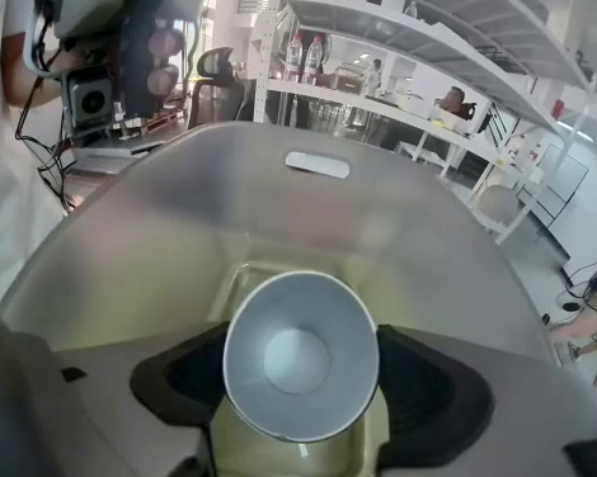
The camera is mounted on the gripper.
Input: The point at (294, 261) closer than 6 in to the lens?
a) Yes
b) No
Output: b
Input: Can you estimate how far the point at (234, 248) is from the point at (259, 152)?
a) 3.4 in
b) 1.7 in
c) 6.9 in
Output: c
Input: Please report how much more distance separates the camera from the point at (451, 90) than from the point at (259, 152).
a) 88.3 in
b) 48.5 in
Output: b
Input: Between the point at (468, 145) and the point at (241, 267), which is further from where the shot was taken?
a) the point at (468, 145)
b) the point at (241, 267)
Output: a
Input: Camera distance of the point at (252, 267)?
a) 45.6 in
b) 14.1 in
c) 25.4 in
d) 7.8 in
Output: b
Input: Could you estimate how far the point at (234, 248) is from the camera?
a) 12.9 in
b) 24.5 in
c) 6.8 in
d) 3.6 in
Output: a
